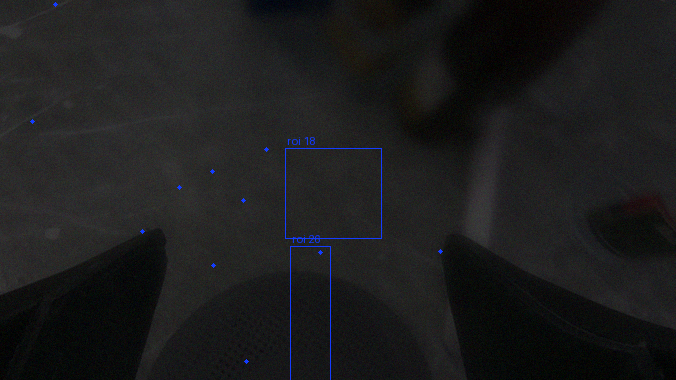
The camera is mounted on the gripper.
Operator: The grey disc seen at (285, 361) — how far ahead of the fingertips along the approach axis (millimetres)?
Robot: 30 millimetres.
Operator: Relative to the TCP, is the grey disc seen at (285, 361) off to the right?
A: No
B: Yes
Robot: A
